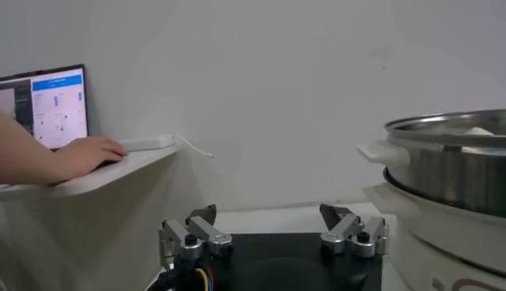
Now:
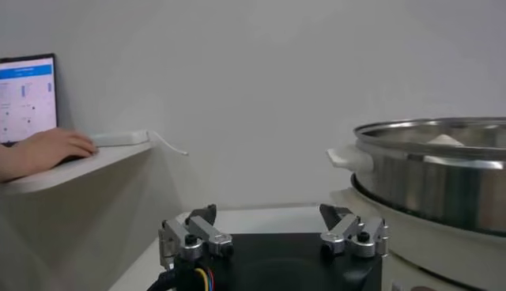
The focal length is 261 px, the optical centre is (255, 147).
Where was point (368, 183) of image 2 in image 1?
[403, 177]
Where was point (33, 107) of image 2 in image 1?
[65, 116]
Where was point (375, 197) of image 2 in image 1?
[411, 190]
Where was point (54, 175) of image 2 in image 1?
[94, 178]
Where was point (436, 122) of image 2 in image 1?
[469, 116]
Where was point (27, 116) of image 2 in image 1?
[60, 125]
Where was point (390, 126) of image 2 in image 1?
[418, 120]
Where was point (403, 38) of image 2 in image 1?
[426, 31]
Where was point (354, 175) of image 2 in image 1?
[386, 170]
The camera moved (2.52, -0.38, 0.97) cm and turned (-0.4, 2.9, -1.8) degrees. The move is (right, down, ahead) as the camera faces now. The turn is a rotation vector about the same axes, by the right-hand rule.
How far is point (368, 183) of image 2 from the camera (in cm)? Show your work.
In image 1: (403, 177)
Lens distortion: small
Without the rotation = (403, 177) rotated by (0.4, -2.9, 1.8) degrees = (385, 179)
Parallax in x = 385 - 368 = 17 px
Pixels from centre = 385 - 255 = 130 px
Depth = (focal length * move right - pixels from centre * move ahead) / parallax = (261 * 2.52 - 130 * 0.97) / 17 = (657.72 - 126.1) / 17 = 531.62 / 17 = 31.3 cm
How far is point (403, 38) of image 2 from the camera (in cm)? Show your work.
In image 1: (426, 31)
Lens distortion: small
Without the rotation = (426, 31) rotated by (0.4, -2.9, 1.8) degrees = (412, 38)
Parallax in x = 412 - 403 = 9 px, too small to triangulate
Depth ≈ 57.5 cm
